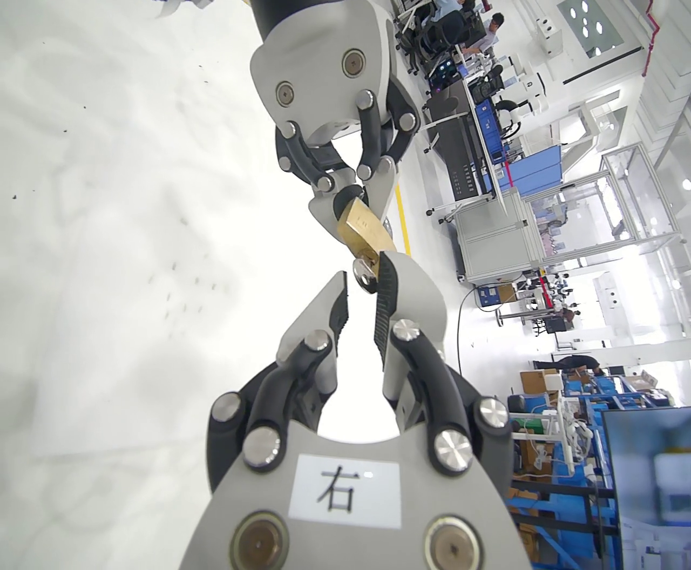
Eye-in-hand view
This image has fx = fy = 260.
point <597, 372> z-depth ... 4.518 metres.
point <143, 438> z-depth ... 0.198 metres.
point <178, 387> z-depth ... 0.225 metres.
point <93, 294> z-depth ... 0.199 metres.
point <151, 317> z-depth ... 0.225 metres.
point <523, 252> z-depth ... 2.559 metres.
